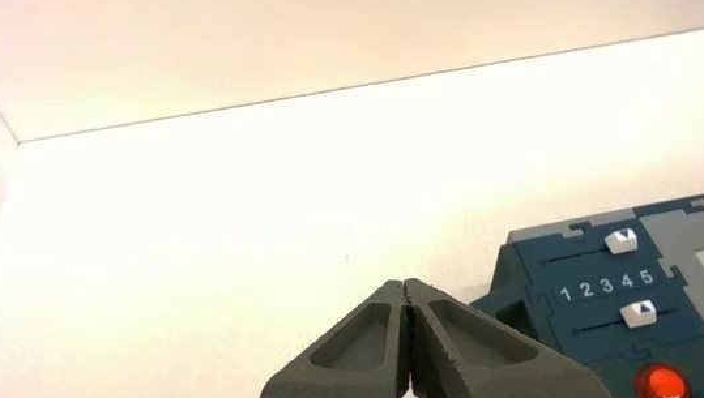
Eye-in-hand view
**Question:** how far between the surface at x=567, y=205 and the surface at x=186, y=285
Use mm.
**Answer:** roughly 368 mm

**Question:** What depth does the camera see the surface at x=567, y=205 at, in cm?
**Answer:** Its depth is about 54.5 cm.

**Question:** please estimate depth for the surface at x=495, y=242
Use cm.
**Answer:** About 52.4 cm from the camera.

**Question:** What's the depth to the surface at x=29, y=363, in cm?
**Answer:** Around 47.6 cm.

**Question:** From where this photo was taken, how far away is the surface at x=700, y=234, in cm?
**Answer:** About 41.2 cm.

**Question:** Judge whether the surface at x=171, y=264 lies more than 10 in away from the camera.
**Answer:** yes

